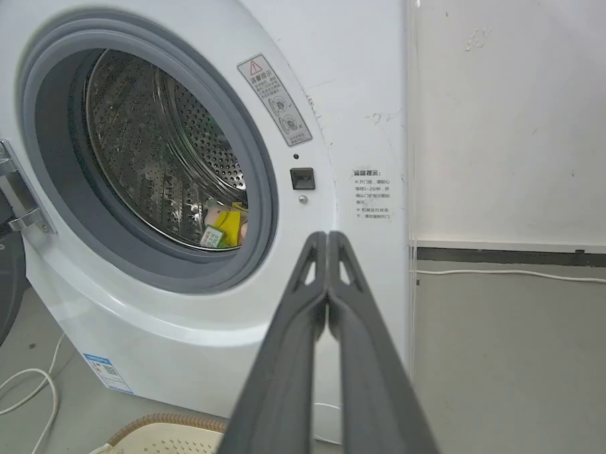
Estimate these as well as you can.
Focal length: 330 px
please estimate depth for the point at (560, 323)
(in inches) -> 25.8 in.
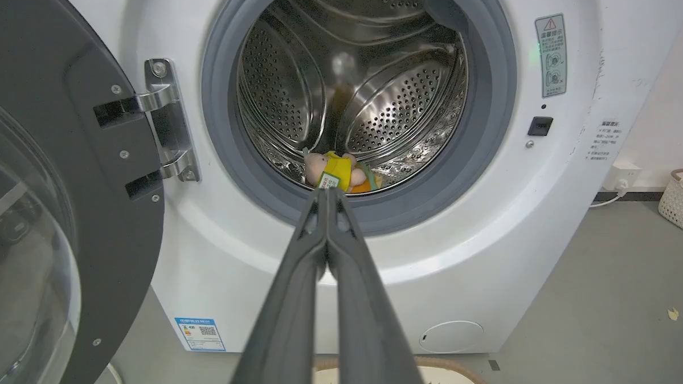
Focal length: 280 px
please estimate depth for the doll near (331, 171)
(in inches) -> 20.2 in.
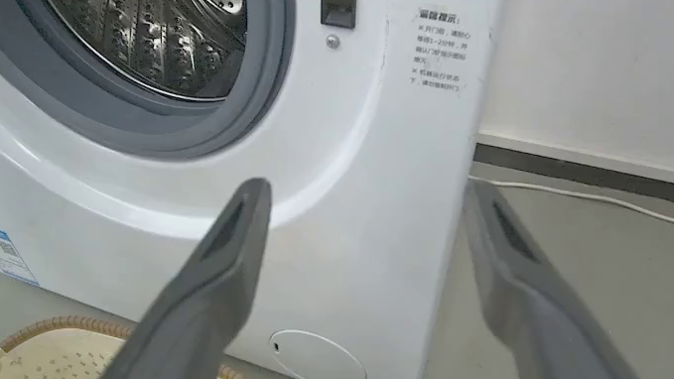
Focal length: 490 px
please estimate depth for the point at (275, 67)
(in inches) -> 13.4 in.
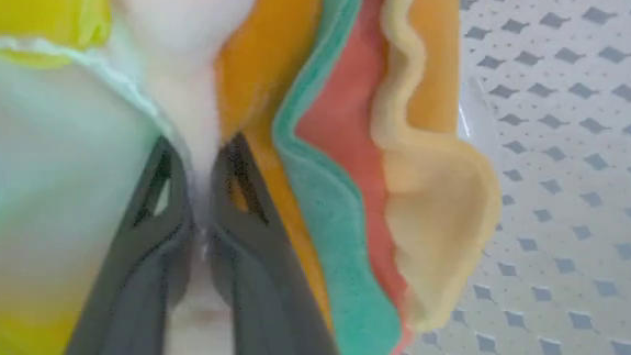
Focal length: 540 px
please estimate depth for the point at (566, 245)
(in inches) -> 7.8 in.
